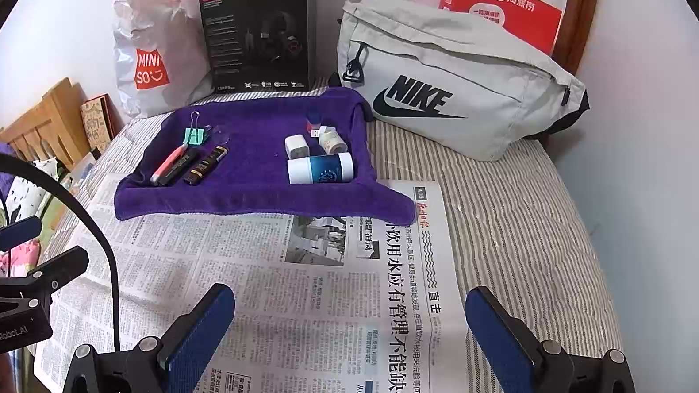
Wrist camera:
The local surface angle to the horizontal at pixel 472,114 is 84°.
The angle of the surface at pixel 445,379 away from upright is 88°.
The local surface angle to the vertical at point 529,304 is 90°.
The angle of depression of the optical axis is 48°.
